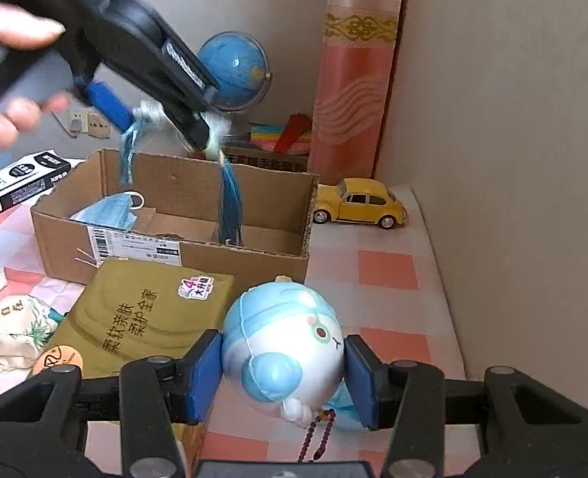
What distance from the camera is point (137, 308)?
0.820 feet

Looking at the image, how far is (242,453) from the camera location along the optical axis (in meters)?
0.239

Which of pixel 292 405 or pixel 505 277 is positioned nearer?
pixel 292 405

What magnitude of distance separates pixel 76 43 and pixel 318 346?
0.652 feet

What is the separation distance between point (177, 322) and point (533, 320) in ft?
0.693

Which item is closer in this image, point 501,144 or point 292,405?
point 292,405

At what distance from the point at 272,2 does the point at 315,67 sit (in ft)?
0.766

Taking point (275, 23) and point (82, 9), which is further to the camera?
point (275, 23)

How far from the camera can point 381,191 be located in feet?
1.553

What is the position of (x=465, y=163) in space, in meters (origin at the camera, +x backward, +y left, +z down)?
(-0.395, -0.164, -0.072)

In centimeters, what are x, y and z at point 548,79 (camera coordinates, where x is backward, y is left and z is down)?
(-24.0, -16.7, -10.4)

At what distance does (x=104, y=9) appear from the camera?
0.181 metres

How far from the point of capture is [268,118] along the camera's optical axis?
130.4cm

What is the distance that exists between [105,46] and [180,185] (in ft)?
0.752

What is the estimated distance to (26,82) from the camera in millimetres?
189

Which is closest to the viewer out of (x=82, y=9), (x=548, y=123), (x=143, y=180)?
(x=82, y=9)

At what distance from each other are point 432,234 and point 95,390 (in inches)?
17.11

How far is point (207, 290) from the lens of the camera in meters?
0.274

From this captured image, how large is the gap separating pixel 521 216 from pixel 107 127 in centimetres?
139.3

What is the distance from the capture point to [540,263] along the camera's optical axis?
235 millimetres

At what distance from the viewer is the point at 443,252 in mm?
422

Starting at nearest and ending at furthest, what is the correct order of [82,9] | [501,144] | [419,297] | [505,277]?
1. [82,9]
2. [505,277]
3. [501,144]
4. [419,297]

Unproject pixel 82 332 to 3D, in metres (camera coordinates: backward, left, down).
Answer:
(-0.227, 0.120, 0.053)
